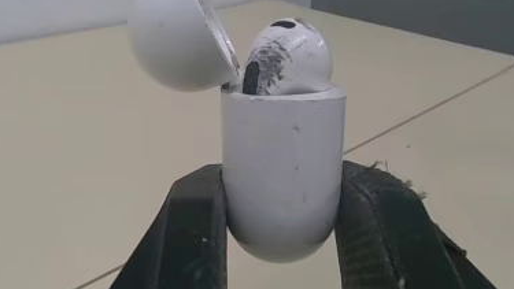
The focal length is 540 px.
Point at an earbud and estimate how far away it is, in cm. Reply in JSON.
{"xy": [289, 55], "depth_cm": 8.2}
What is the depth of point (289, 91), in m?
0.082
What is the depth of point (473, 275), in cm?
6.5
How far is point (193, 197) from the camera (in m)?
0.080
